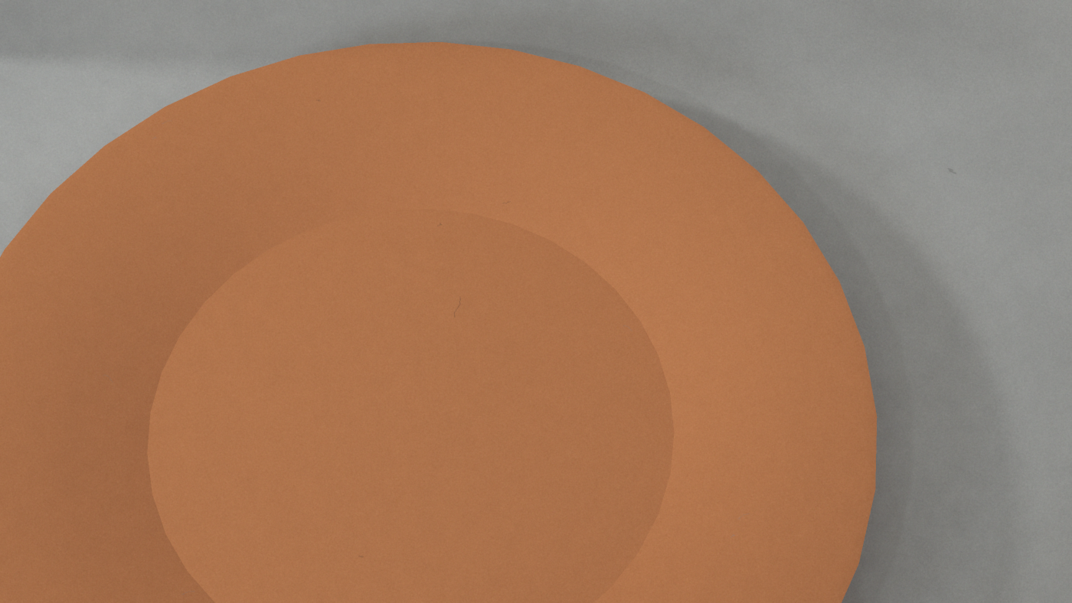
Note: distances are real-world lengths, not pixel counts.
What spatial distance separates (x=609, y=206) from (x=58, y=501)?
17.4 centimetres

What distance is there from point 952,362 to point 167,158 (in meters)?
0.232

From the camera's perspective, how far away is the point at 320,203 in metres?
0.502

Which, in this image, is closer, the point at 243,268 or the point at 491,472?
the point at 491,472

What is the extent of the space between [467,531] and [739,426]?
0.078 meters

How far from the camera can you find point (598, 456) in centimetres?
46.1

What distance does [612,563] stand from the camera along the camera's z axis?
0.445 metres

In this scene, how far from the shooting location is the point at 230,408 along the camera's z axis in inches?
18.40

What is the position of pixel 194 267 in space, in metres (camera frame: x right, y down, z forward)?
(-0.097, -0.010, 0.488)

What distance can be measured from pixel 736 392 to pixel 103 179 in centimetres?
19.0

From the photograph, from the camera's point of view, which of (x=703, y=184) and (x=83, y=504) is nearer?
(x=83, y=504)

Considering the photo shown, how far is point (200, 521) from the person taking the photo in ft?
1.474

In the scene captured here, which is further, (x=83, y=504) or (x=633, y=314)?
(x=633, y=314)

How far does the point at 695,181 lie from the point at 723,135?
1.33 inches

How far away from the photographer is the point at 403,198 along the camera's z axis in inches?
19.86

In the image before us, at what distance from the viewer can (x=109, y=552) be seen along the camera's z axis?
1.441 feet

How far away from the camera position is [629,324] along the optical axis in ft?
1.587

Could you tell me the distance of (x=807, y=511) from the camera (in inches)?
17.39

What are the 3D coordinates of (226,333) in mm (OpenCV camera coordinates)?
(-86, 9, 480)

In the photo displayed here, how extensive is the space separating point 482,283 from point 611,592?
10.0cm

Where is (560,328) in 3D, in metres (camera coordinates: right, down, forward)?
(0.007, 0.008, 0.482)
